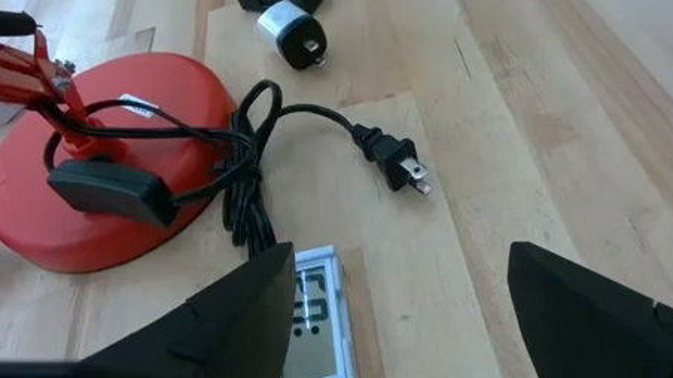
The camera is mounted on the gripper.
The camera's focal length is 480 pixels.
**Question:** I need the approach-axis distance from the fingertips to the white digital clock seen at <319, 372>.
**Answer:** 1.9 inches.

**Question:** Gripper needs to face the white digital clock seen at <319, 372>. What's the shift across and up/down?
**Answer:** Left by 1.0 inches / down by 3.0 inches.

